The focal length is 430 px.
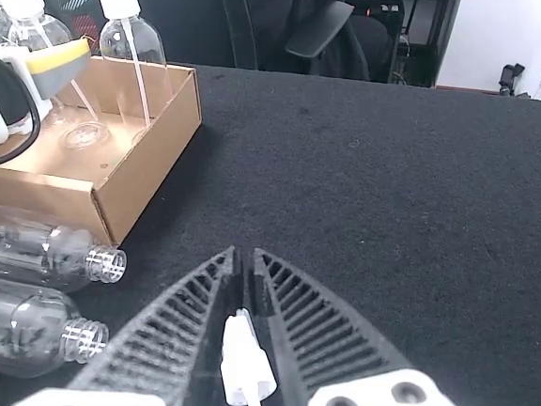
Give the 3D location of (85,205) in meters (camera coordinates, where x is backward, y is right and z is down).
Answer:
(-0.226, -0.098, 0.001)

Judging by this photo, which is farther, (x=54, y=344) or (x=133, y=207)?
(x=133, y=207)

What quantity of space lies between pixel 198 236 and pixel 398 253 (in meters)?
0.121

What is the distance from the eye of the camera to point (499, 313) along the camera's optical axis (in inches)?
8.71

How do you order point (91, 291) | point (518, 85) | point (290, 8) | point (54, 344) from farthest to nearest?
point (518, 85) → point (290, 8) → point (91, 291) → point (54, 344)

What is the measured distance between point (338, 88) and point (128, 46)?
187 mm

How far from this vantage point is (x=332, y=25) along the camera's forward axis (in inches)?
24.22

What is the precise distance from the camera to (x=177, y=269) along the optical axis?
0.244 meters

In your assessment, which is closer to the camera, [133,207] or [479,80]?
[133,207]

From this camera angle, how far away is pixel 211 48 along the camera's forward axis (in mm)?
600

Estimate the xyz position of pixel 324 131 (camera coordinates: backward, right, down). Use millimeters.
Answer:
(-338, 43, -57)

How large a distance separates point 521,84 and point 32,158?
159.8 cm

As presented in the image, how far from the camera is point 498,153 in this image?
31.5 centimetres

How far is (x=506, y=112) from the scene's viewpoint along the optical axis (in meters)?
0.353

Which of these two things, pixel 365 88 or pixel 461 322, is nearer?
pixel 461 322

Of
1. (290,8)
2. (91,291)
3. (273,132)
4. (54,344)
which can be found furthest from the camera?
(290,8)

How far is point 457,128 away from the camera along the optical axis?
0.338m

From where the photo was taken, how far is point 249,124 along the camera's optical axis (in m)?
0.347

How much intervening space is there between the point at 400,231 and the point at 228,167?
0.127m

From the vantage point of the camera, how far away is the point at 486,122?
1.124 feet

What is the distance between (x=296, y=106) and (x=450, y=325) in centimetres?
21.8

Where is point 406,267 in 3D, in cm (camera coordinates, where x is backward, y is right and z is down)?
(-24.2, 7.8, 3.7)

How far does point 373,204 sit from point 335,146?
0.066m
